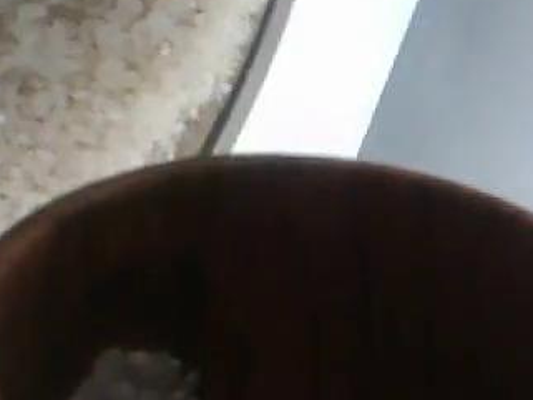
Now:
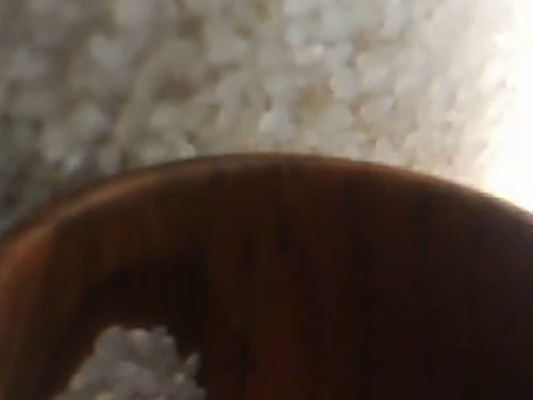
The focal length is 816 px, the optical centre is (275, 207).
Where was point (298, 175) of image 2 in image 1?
moved
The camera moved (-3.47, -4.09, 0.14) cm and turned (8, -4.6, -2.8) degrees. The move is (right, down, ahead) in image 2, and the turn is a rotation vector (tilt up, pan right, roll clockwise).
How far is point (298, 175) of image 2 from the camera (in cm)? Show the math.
In image 1: it moved, so can't triangulate
Depth: about 10.9 cm
